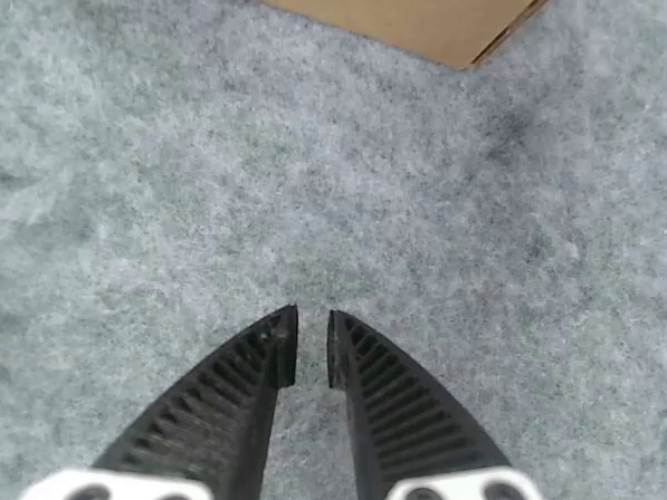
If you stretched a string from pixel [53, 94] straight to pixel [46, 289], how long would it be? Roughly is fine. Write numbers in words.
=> Six centimetres.
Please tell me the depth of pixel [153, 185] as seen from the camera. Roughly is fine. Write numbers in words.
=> Fifteen centimetres.
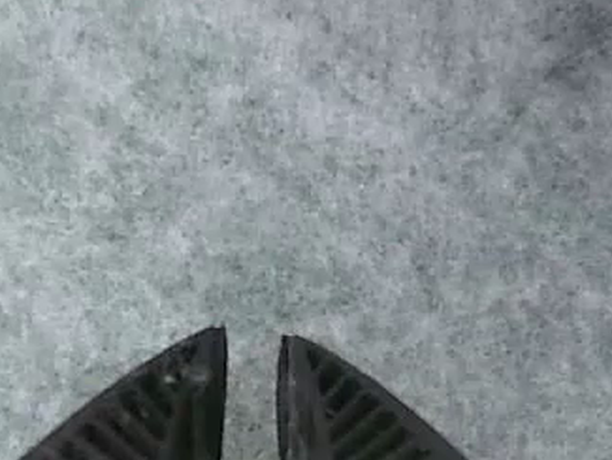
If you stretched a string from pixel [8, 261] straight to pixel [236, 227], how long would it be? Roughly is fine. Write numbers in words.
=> Five centimetres.
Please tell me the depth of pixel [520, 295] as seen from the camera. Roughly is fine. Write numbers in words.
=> Twenty-two centimetres.
